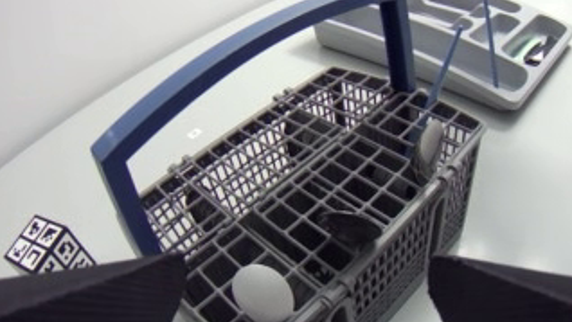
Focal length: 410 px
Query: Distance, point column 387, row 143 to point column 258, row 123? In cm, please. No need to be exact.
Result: 10
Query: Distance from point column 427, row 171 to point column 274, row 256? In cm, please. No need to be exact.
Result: 10
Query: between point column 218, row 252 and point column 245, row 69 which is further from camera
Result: point column 245, row 69
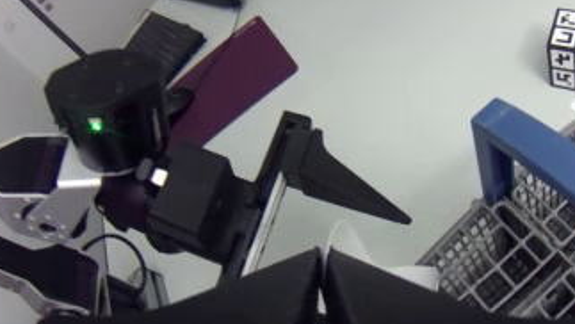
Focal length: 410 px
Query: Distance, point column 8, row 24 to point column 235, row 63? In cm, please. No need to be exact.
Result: 221
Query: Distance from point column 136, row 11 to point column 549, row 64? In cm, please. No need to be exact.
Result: 259
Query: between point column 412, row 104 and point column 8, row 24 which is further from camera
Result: point column 8, row 24
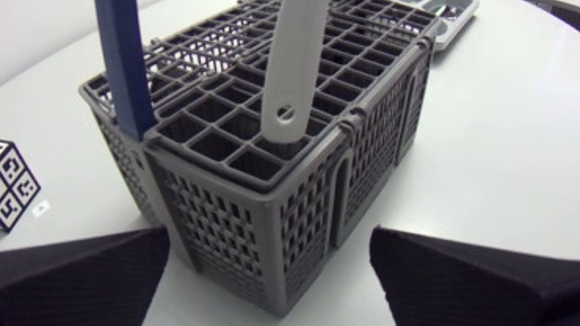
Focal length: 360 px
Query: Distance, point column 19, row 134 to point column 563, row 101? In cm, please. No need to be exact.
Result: 71
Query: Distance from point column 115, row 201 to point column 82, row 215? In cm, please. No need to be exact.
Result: 3
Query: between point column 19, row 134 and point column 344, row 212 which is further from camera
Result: point column 19, row 134
